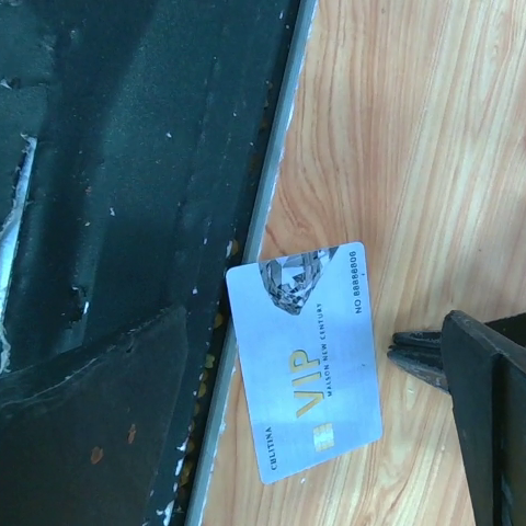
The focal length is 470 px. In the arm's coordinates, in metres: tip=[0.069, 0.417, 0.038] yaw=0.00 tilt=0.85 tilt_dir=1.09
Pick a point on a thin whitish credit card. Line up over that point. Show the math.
Thin whitish credit card: at (299, 295)
Spot straight below the gripper: (285, 301)
Error right in the image: about 0.006 m
Error up in the image: about 0.001 m
Image right, in the arm's axes = (cos(yaw), sin(yaw)) = (cos(0.00), sin(0.00)) = (1.000, 0.000)
Image up, in the arm's axes = (-sin(yaw), cos(yaw)) = (0.000, 1.000)
Move = error right * image right + error up * image up = 0.006 * (1.000, 0.000) + 0.001 * (0.000, 1.000) = (0.006, 0.001) m
Goal = tip + move = (0.069, 0.417) + (0.006, 0.001) = (0.075, 0.418) m
Length of the move = sqrt(0.006^2 + 0.001^2) = 0.006 m
Lined up already (within 0.02 m)? 0.006 < 0.02, so yes
